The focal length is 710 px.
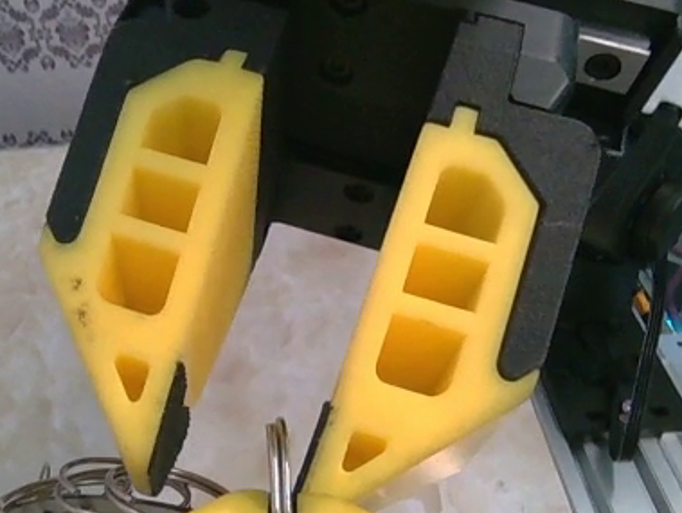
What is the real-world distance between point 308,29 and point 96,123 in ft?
0.138

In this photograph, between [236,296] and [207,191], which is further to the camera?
[236,296]

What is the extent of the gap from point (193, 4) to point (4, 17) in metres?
0.589

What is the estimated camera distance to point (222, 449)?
0.389 meters

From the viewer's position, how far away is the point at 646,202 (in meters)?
0.367

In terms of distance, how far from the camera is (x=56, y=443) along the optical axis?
38.8cm

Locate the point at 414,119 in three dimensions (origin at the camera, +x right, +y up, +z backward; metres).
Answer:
(0.014, 0.026, -0.137)

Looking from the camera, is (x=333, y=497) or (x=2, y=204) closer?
(x=333, y=497)

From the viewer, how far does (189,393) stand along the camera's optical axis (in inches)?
4.36

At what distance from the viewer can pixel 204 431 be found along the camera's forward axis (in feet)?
1.304

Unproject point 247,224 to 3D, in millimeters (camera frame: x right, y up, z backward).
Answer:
(-17, 6, -127)

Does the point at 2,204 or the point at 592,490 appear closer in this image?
the point at 592,490

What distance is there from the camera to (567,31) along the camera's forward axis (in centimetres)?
11.8

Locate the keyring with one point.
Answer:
(279, 459)

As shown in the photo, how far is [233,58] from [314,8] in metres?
0.019

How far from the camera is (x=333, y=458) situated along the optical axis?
94 mm

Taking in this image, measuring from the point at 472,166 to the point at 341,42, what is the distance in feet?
0.121

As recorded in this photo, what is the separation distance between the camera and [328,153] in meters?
0.150
